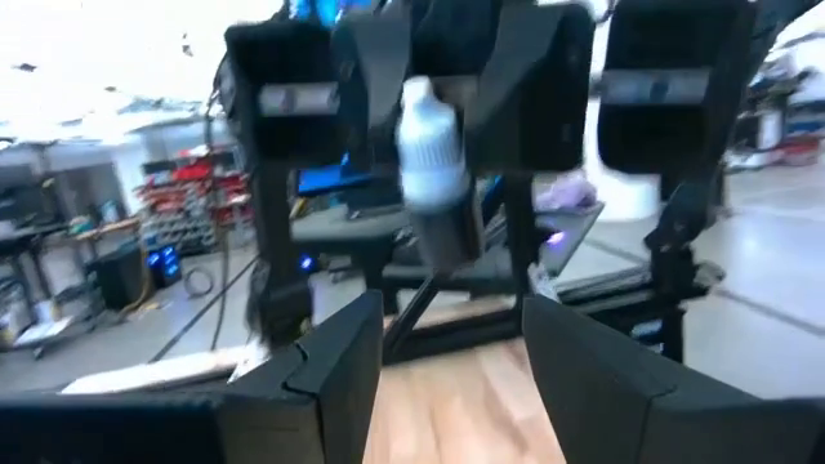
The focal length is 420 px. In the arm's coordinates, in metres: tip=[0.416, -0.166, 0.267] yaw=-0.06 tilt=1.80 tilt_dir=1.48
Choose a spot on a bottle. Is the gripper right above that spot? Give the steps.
Bottle: at (442, 205)
Where the gripper would land: (455, 308)
Offset right in the picture ≈ -0.001 m
Offset up in the picture ≈ -0.005 m (measured in the arm's xy plane; from this camera angle, the point appears above the landing spot)
Picture right, in the arm's axes = (cos(yaw), sin(yaw)) = (cos(-0.06), sin(-0.06)) = (0.998, -0.060)
Picture up, in the arm's axes = (-sin(yaw), cos(yaw)) = (0.060, 0.998)
Move = offset right × picture right + offset up × picture up = -0.001 × (0.998, -0.060) + (-0.005) × (0.060, 0.998) = (-0.001, -0.005) m
Goal = tip + move = (0.416, -0.166) + (-0.001, -0.005) = (0.415, -0.171) m
Distance to move = √((-0.001)² + (-0.005)²) = 0.005 m
Lined up (within 0.02 m)? 0.005 < 0.02, so yes
